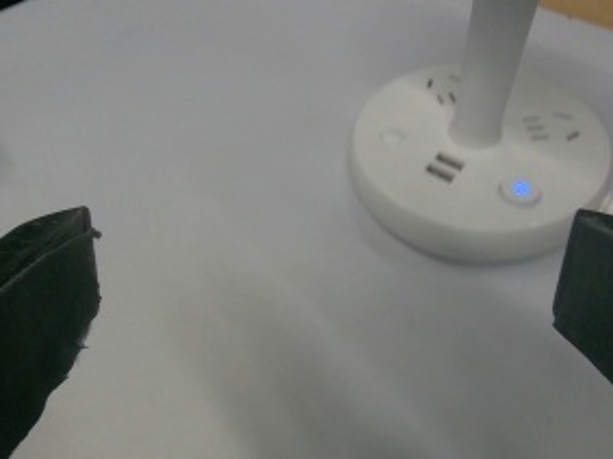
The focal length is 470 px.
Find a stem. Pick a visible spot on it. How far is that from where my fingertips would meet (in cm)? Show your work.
Where the fingertips would meet: at (313, 226), depth ~ 11.2 cm
Stem: at (499, 37), depth ~ 17.7 cm
Forward = object depth - fingertip depth = 17.7 - 11.2 = 6.5 cm
Right of the fingertips ~ 7.5 cm
Down from the fingertips ~ -6.7 cm
Distance = sqrt(forward**2 + right**2 + down**2) = sqrt(6.5**2 + 7.5**2 + (-6.7)**2) = 12.0 cm
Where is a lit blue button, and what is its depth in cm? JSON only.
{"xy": [520, 187], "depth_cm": 19.9}
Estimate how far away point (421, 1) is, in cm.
35.9
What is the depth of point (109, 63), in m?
0.365
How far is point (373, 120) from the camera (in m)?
0.240
